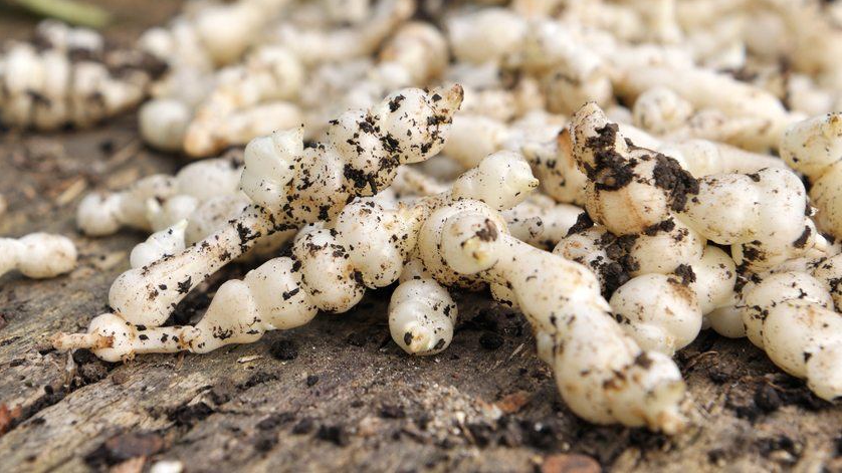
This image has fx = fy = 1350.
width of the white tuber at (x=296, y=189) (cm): 1.5
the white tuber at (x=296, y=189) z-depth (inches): 8.1
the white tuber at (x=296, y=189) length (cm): 6.2
